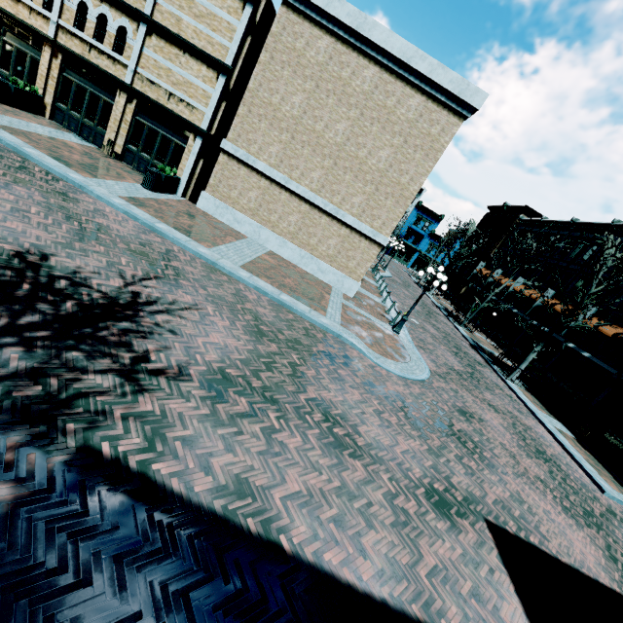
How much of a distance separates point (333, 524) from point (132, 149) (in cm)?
1837

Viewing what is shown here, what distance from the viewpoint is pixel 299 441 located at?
18.6 feet

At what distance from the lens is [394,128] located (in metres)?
14.0

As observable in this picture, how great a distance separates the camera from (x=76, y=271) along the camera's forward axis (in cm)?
655

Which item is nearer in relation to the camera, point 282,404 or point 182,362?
point 182,362

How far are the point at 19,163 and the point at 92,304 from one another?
7.62m

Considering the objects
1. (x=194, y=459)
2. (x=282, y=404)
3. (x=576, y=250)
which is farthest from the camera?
(x=576, y=250)

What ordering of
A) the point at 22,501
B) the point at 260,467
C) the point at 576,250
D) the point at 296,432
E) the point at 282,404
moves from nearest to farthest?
the point at 22,501 < the point at 260,467 < the point at 296,432 < the point at 282,404 < the point at 576,250

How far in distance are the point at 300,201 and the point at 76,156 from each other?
9524mm

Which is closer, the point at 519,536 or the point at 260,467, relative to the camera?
the point at 260,467

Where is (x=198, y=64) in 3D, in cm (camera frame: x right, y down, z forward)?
(-512, -1115, 1407)

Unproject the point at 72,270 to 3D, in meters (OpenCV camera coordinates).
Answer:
(-5.00, -0.87, 6.52)

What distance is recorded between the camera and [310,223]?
1570 centimetres

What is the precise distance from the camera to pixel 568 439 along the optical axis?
48.8ft

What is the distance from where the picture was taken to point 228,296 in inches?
365

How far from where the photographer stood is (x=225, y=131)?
16.1m

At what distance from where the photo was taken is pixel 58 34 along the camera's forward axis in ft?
47.1

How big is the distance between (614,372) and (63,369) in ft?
90.0

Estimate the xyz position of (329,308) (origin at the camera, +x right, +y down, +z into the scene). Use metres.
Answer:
(0.75, -0.14, 12.92)

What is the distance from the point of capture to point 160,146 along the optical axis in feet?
51.1

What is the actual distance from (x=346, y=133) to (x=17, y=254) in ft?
42.9

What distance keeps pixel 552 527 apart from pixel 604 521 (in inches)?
143
